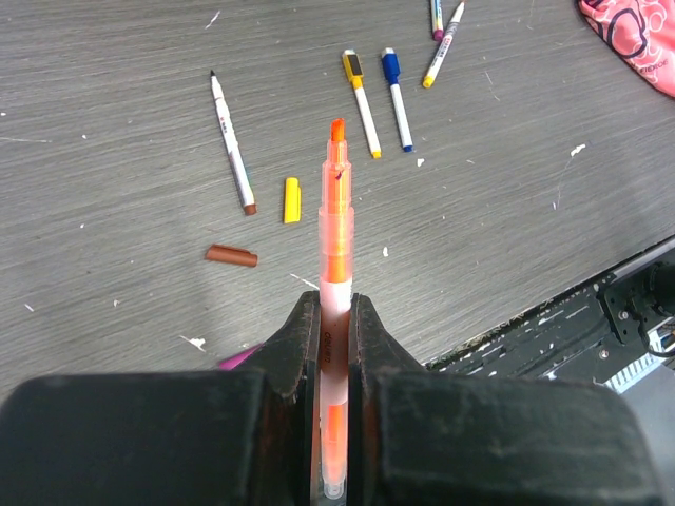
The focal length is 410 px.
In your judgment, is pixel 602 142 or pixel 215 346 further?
pixel 602 142

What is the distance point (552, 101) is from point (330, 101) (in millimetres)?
299

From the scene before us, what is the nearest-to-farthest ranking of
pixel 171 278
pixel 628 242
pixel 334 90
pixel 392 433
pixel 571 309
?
1. pixel 392 433
2. pixel 171 278
3. pixel 334 90
4. pixel 571 309
5. pixel 628 242

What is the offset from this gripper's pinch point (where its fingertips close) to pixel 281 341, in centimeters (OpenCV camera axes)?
(-1.1, 0.4, -5.2)

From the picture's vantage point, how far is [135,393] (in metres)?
0.034

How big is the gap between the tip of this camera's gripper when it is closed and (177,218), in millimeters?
238

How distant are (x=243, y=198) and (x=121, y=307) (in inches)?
5.11

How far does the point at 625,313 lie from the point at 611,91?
11.96 inches

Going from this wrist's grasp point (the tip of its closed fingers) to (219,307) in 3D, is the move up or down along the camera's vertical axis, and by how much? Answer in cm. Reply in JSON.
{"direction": "down", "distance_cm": 2.7}

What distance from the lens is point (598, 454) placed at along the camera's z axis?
0.031m

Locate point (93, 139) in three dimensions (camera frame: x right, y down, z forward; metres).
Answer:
(-0.197, -0.093, 0.329)

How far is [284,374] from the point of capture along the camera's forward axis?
0.253 ft

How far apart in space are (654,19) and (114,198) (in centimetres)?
70.2

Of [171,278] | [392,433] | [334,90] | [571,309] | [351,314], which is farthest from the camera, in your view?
[571,309]

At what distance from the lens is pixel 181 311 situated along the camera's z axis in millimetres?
333

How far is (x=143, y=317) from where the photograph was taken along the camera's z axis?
32.3cm

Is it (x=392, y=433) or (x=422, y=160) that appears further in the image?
(x=422, y=160)

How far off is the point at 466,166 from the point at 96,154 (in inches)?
14.09

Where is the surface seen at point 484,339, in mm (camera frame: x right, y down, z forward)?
(153, 89, 429)

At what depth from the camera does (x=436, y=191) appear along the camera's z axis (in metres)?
0.434

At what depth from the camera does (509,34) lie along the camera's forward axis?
0.506m

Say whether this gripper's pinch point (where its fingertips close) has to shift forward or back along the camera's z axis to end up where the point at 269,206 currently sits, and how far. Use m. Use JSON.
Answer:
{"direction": "forward", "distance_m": 0.221}

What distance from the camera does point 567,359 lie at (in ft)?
1.503

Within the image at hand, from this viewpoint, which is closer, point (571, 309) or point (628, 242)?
point (571, 309)

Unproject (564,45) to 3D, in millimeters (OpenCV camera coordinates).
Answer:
(299, -275, 538)

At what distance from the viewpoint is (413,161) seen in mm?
430

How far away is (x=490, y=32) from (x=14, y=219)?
1.730ft
